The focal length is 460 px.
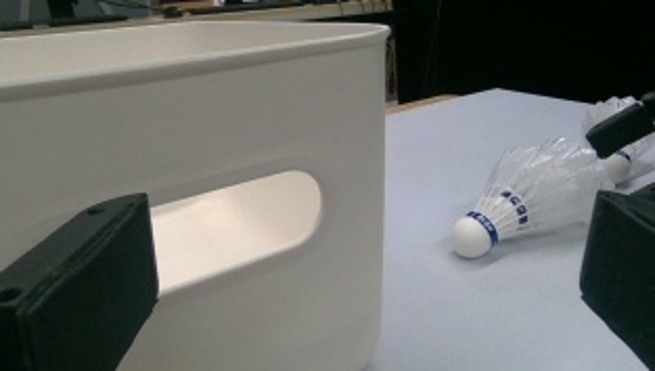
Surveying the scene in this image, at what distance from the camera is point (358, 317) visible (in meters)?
0.185

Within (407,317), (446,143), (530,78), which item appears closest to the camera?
(407,317)

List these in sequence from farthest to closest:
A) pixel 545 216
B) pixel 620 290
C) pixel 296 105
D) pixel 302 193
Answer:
pixel 545 216 > pixel 302 193 > pixel 296 105 > pixel 620 290

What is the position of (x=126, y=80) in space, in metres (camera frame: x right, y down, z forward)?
(-0.046, -0.024, 0.104)

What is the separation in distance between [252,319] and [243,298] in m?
0.010

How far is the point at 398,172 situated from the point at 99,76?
13.78 inches

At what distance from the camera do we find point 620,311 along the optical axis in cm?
8.0

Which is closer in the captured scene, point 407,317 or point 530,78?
point 407,317

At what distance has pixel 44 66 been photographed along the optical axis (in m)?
0.302

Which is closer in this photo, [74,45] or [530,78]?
[74,45]

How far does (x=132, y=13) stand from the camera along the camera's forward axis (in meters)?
1.872

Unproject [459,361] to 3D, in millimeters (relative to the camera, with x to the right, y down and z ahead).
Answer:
(61, 82, 212)

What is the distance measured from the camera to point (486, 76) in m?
1.411

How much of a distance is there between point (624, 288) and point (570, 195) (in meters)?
0.241

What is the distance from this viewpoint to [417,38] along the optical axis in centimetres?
154.5

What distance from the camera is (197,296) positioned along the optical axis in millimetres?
133

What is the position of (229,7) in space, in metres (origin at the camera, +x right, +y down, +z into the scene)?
(-0.389, -0.702, 1.776)

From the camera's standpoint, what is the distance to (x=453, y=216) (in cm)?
34.4

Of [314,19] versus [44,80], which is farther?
[314,19]

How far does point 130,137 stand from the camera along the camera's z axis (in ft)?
0.355

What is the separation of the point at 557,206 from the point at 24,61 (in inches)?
14.29

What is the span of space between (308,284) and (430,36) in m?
1.500

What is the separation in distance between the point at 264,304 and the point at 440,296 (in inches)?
5.42
